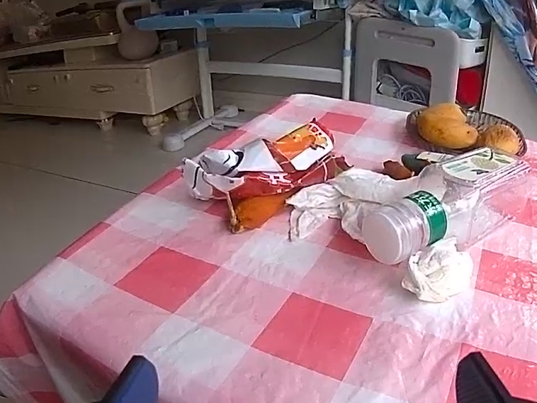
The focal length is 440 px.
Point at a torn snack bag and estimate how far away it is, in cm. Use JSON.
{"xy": [268, 169], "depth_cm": 33.5}
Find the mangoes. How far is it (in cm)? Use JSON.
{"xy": [449, 127], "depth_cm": 45.1}
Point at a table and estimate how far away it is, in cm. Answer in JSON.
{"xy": [307, 361], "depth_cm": 23.6}
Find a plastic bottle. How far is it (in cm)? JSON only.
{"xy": [421, 219], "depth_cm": 28.1}
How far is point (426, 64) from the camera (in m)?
1.159
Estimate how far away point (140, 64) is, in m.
1.454
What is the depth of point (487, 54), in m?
1.156
